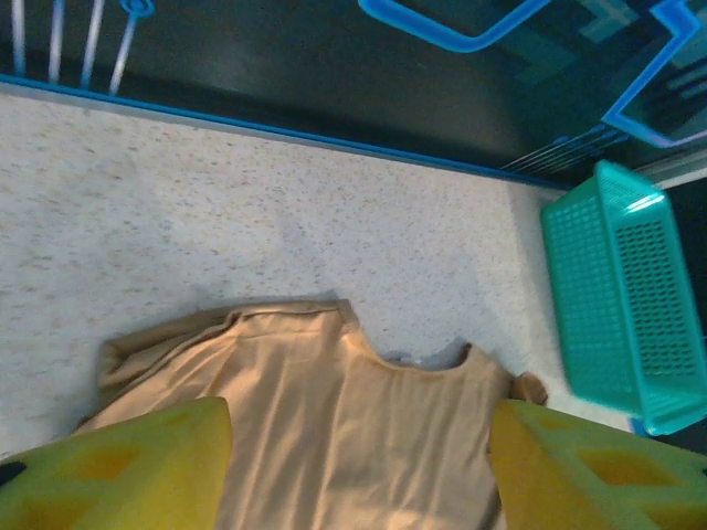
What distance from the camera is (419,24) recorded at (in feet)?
0.993

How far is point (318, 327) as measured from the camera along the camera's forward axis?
1.218 ft

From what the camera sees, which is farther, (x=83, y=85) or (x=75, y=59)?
(x=83, y=85)

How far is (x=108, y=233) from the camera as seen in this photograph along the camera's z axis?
0.957 feet

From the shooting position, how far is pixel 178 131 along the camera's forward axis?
336mm

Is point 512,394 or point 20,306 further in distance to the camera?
point 512,394

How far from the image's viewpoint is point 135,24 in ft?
0.862

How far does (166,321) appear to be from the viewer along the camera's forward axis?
302 millimetres

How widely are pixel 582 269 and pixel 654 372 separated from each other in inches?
10.47

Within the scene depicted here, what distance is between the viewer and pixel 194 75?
12.52 inches

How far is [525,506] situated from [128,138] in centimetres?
33.6

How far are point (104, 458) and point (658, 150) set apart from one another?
30.99 inches

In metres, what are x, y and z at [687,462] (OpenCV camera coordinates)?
(0.050, 0.030, 0.064)

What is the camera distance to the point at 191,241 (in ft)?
1.066

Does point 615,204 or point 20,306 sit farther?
point 615,204

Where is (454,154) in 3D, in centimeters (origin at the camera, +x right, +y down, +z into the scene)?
(12.9, -14.0, 54.6)

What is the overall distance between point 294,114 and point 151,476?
14.75 inches

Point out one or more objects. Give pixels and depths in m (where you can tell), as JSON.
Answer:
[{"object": "basket", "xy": [630, 297]}, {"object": "t-shirt", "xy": [354, 420], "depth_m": 0.378}]
